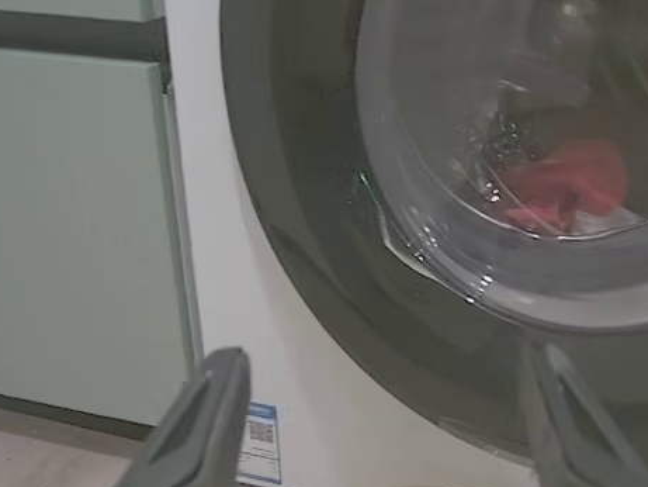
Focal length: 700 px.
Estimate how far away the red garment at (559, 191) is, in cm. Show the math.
True span ~ 9.9 cm
Opposite edges: (503, 217), (623, 162)
Apparent span = sqrt((623 - 503)**2 + (217 - 162)**2) = 132 px
Distance from the camera = focal length * true span / apparent span = 700 * 9.9 / 132 = 52.5 cm
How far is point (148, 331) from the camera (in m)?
0.68
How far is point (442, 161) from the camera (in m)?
0.54
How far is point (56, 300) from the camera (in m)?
0.69
